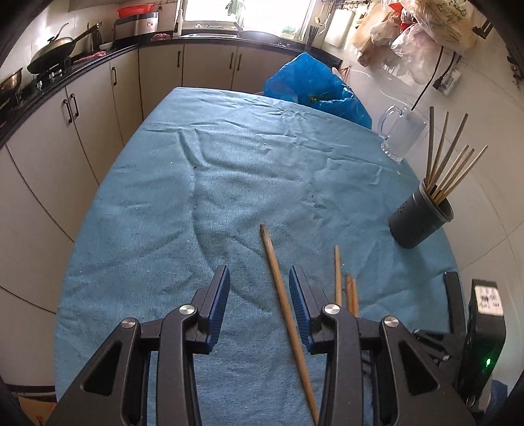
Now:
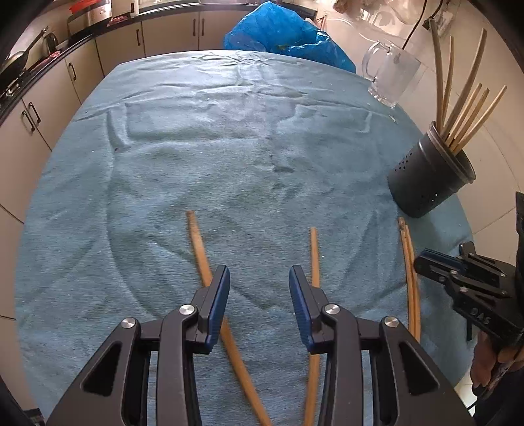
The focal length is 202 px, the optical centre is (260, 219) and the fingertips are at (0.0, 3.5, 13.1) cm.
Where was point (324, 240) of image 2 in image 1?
[344, 255]
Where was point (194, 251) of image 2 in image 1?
[265, 250]
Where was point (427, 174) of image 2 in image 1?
[416, 217]
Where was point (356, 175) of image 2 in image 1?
[366, 215]
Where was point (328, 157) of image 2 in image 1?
[348, 201]
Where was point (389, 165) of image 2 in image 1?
[390, 211]
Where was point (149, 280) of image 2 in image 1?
[232, 265]
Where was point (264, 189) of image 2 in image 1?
[308, 217]
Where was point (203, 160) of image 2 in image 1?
[267, 191]
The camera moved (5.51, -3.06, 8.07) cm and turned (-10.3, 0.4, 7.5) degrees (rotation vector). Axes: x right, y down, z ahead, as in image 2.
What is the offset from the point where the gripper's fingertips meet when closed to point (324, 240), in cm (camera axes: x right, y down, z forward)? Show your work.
Same point in image 1: (344, 255)
Lens distortion: small
Without the rotation = (344, 255) rotated by (10.3, -0.4, -7.5) degrees = (343, 207)
Disparity in y = 207 - 240 = -33 px
Pixels from centre = 207 - 219 = -12 px
Depth = (focal length * move down - pixels from centre * move ahead) / disparity = (202 * (-3.06) - (-12) * 8.07) / (-33) = (-618.12 - (-96.84)) / (-33) = -521.28 / (-33) = 15.8 cm
Right of the camera ~ 5.3 cm
Down from the camera ~ 1.7 cm
From the fingertips = (right, down, depth) - fingertips = (5.3, 1.7, 15.8) - (0.0, 3.5, 13.1) = (5.3, -1.8, 2.7) cm
Between the fingers? no
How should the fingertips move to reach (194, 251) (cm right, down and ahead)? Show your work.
Same point in image 1: (265, 250)
Lens distortion: small
Without the rotation = (265, 250) rotated by (10.3, -0.4, -7.5) degrees = (265, 213)
Disparity in x = 265 - 194 = 71 px
Pixels from centre = 265 - 260 = 5 px
Depth = (focal length * move right - pixels from centre * move ahead) / disparity = (202 * 5.51 - 5 * 8.07) / 71 = (1113.02 - 40.35) / 71 = 1072.67 / 71 = 15.1 cm
Right of the camera ~ -5.1 cm
Down from the camera ~ 2.5 cm
From the fingertips = (right, down, depth) - fingertips = (-5.1, 2.5, 15.1) - (0.0, 3.5, 13.1) = (-5.1, -1.0, 2.0) cm
Between the fingers? no
